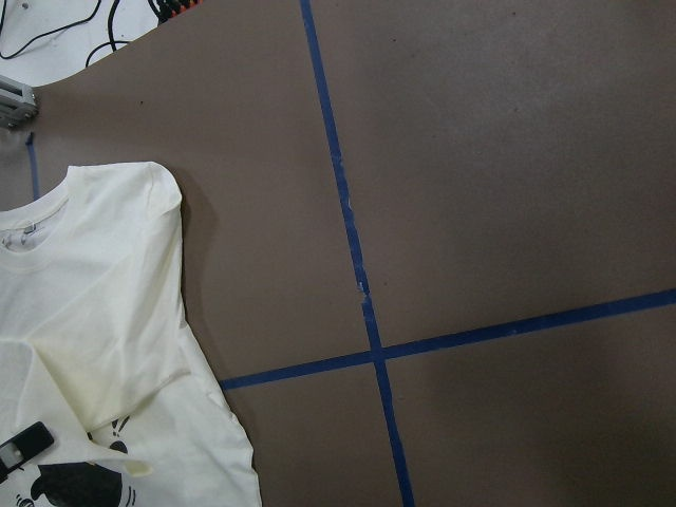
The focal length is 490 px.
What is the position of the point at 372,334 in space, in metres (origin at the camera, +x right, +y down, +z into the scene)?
(0.028, 0.070, 0.415)

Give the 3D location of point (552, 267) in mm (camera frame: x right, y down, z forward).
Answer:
(160, 12, 365)

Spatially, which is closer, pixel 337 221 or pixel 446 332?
pixel 446 332

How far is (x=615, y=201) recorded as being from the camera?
352 millimetres

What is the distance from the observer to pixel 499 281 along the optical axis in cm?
37.9

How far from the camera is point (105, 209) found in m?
0.556

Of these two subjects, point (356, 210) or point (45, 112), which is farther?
point (45, 112)

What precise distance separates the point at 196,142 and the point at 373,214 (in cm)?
21.6

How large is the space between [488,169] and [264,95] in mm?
232

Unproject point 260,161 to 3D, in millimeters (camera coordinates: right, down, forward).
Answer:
(-77, -89, 478)

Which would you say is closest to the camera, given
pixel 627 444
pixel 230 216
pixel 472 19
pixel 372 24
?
pixel 627 444

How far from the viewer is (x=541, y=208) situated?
0.372 m

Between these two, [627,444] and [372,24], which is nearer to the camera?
[627,444]

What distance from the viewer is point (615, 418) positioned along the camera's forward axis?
340 mm

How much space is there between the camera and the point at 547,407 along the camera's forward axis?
1.172 feet

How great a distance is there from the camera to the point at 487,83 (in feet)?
1.303

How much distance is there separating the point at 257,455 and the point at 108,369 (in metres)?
0.202

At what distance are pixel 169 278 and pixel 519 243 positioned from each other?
13.27 inches

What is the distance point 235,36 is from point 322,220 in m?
0.223

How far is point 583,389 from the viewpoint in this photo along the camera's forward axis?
0.349m

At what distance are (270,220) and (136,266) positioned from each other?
156 mm

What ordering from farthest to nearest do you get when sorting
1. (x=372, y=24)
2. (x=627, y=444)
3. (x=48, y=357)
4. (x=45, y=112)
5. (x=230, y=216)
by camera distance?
(x=45, y=112), (x=48, y=357), (x=230, y=216), (x=372, y=24), (x=627, y=444)

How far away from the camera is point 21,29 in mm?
819
